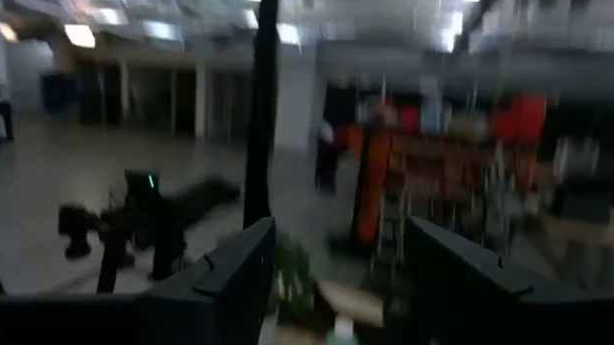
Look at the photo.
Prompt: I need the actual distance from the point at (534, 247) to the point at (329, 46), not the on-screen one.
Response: Roughly 3.32 meters.

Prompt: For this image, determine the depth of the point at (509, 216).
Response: Looks like 2.00 meters.

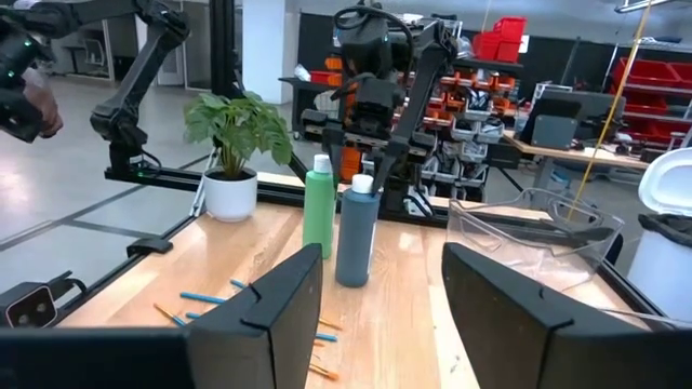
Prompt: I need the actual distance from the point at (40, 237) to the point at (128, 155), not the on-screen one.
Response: Roughly 2.02 meters.

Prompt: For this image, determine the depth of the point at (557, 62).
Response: Looks like 4.31 meters.

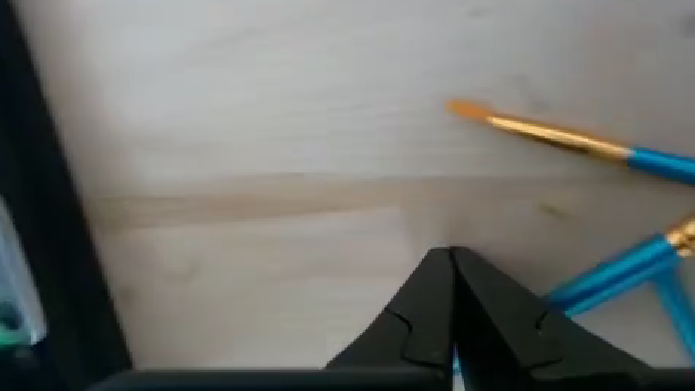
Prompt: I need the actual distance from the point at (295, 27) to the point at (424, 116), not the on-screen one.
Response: Roughly 0.04 meters.

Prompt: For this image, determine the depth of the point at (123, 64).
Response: Looks like 0.14 meters.

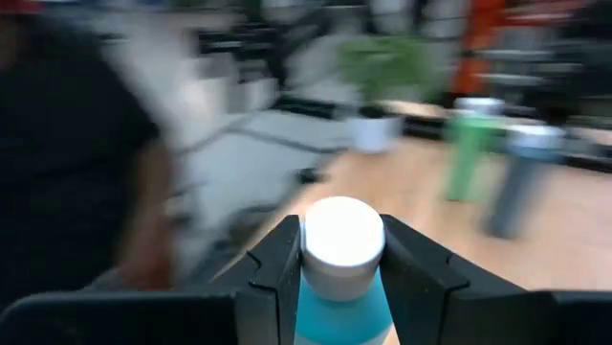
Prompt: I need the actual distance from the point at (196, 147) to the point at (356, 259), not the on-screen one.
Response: Roughly 2.65 meters.

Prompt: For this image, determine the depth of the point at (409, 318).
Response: Looks like 0.08 meters.

